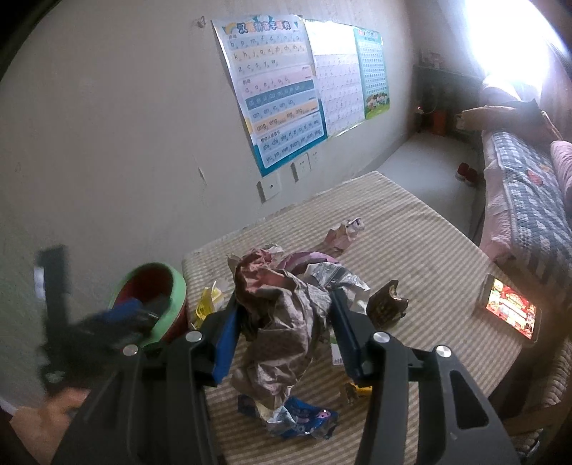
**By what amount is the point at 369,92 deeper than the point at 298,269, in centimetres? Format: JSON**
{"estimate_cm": 67.0}

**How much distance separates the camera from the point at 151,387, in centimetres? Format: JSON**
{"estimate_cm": 5.5}

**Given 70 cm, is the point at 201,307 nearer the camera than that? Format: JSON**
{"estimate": true}

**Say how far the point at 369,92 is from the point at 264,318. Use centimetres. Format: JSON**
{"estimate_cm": 136.9}

